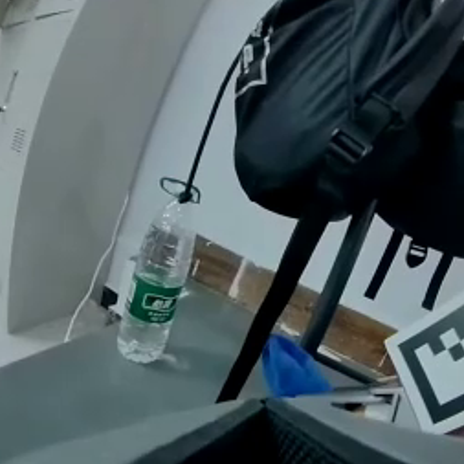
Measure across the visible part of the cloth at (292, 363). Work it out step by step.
Real size ≈ 5.3 cm
Endpoints: (263, 367), (316, 361)
Size in the image = √((316 − 263)² + (367 − 361)²) = 53 px
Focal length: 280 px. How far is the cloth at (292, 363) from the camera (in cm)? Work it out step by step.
Distance = focal length × real size ÷ size in the image = 280 × 5.3 ÷ 53 = 28.0 cm
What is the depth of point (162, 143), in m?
0.918
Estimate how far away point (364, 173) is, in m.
0.217
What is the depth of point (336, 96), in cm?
22.8
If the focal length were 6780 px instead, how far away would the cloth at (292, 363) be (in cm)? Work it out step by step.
Distance = focal length × real size ÷ size in the image = 6780 × 5.3 ÷ 53 = 678.0 cm
